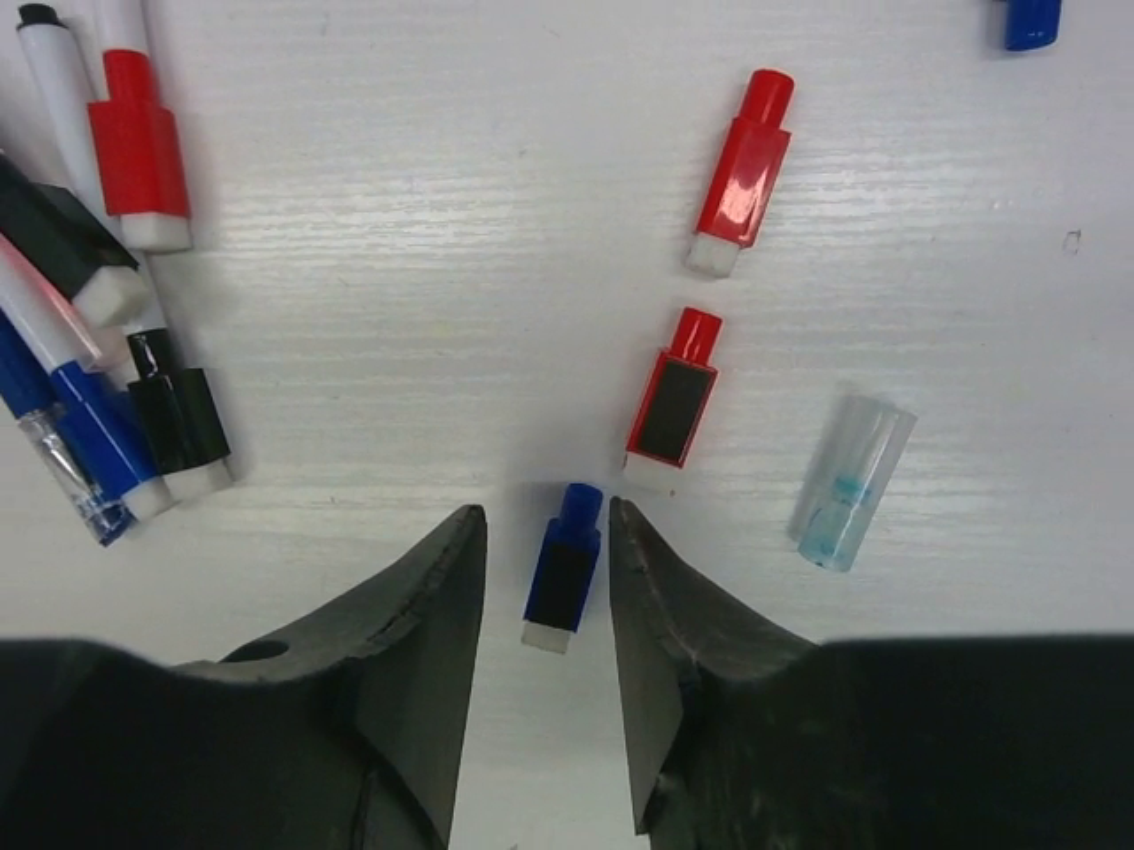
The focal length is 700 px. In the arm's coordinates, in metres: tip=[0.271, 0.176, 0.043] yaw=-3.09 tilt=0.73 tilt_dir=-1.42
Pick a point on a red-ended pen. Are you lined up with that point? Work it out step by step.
Red-ended pen: pixel (753, 151)
Spot straight below the gripper: (555, 498)
Error right in the picture ~ 0.042 m
Error up in the picture ~ 0.074 m
Picture right, in the arm's axes = (cos(yaw), sin(yaw)) = (cos(-3.09), sin(-3.09)) = (-0.999, -0.052)
Picture up, in the arm's axes = (-sin(yaw), cos(yaw)) = (0.052, -0.999)
Move = error right * picture right + error up * picture up = 0.042 * (-0.999, -0.052) + 0.074 * (0.052, -0.999) = (-0.038, -0.076) m
Target = tip + move = (0.271, 0.176) + (-0.038, -0.076) = (0.233, 0.100) m
Distance to move = sqrt((-0.038)**2 + (-0.076)**2) = 0.085 m
Lined up (within 0.02 m)? 0.085 >= 0.02, so no
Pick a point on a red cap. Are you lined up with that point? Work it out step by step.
Red cap: pixel (699, 328)
Spot straight below the gripper: (555, 498)
Error right in the picture ~ 0.032 m
Error up in the picture ~ 0.039 m
Picture right, in the arm's axes = (cos(yaw), sin(yaw)) = (cos(-3.09), sin(-3.09)) = (-0.999, -0.052)
Picture up, in the arm's axes = (-sin(yaw), cos(yaw)) = (0.052, -0.999)
Move = error right * picture right + error up * picture up = 0.032 * (-0.999, -0.052) + 0.039 * (0.052, -0.999) = (-0.030, -0.041) m
Target = tip + move = (0.271, 0.176) + (-0.030, -0.041) = (0.241, 0.135) m
Distance to move = sqrt((-0.030)**2 + (-0.041)**2) = 0.051 m
Lined up (within 0.02 m)? 0.051 >= 0.02, so no
